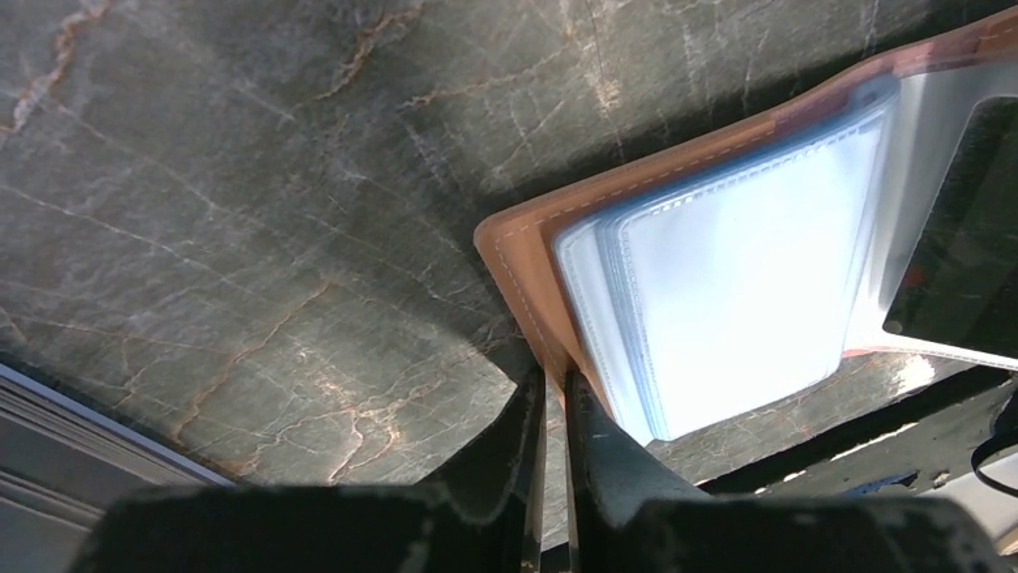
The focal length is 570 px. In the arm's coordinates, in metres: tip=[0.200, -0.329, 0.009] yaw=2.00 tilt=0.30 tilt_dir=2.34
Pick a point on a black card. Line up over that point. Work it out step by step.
Black card: at (1001, 294)
Going straight down, the gripper lands at: (553, 377)
Gap right in the picture ~ 0.096 m
Gap up in the picture ~ 0.033 m
Picture right, in the arm's axes = (cos(yaw), sin(yaw)) = (cos(2.00), sin(2.00)) = (-0.416, 0.909)
Picture up, in the arm's axes = (-sin(yaw), cos(yaw)) = (-0.909, -0.416)
Move = gap right * picture right + gap up * picture up = 0.096 * (-0.416, 0.909) + 0.033 * (-0.909, -0.416) = (-0.070, 0.074) m
New position = tip + move = (0.200, -0.329) + (-0.070, 0.074) = (0.130, -0.255) m
Length of the move = sqrt((-0.070)**2 + 0.074**2) = 0.102 m
Lined up already (within 0.02 m)? 0.102 >= 0.02, so no
